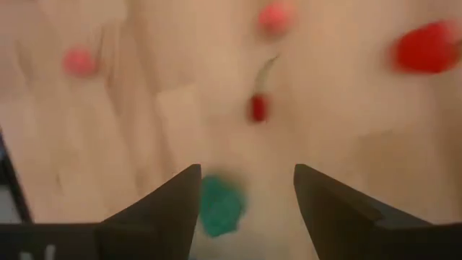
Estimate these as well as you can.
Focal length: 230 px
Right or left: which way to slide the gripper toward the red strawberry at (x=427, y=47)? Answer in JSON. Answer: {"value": "right"}
